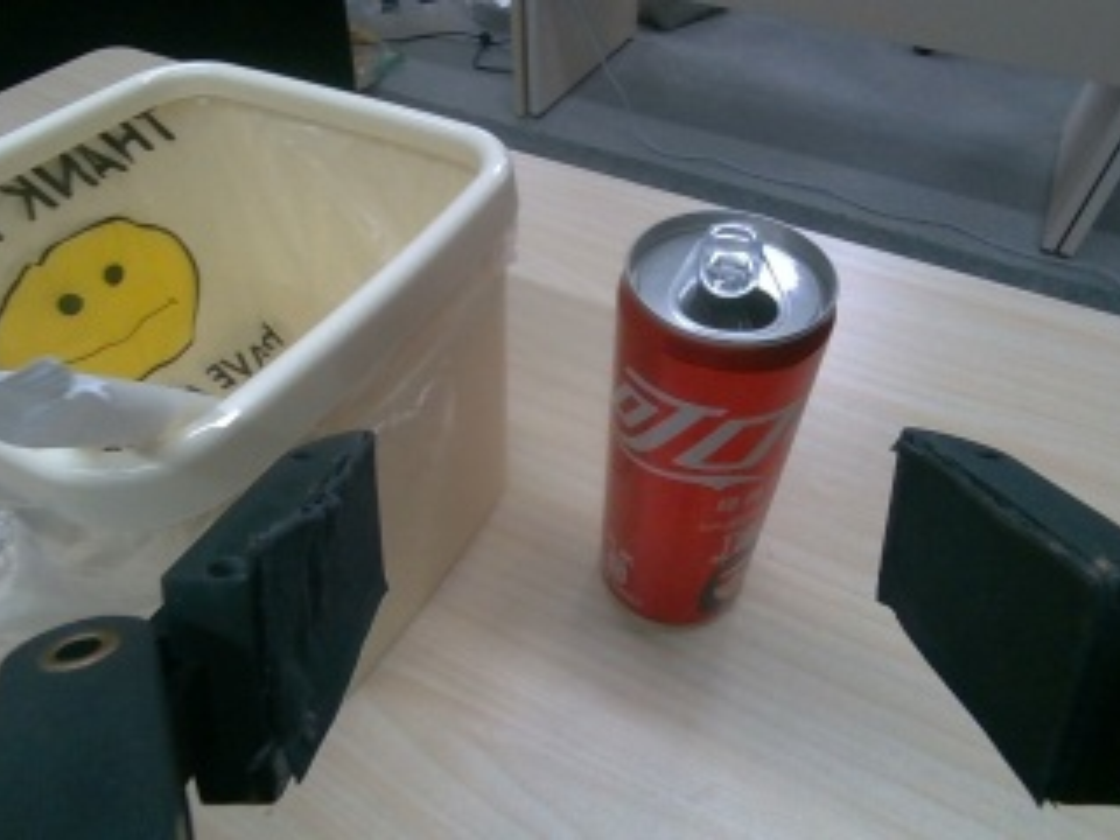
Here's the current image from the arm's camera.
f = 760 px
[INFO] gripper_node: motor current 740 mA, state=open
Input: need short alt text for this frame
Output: Gripper facing red can beside lined bin
Input: teleop here, will the upright red can at column 719, row 421 fit between the pads at 3 centimeters open?
Output: no
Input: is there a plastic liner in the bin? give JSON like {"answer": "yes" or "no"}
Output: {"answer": "yes"}
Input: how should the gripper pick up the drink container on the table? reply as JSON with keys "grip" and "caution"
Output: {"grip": "close both jaws gently around the sides of the body", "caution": "thin metal can dent and it may hold liquid, so keep it upright"}
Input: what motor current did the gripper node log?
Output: 740 mA
